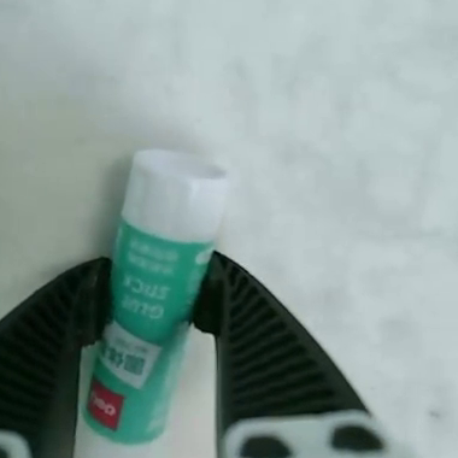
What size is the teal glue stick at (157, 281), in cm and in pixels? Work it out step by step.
Actual size ≈ 8.0 cm
Edge pixels: (123, 442), (184, 155)
Size in the image = √((184 - 123)² + (442 - 155)²) = 293 px
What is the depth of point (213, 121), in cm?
13.6
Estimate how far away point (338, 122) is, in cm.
13.8
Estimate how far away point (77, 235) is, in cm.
14.6
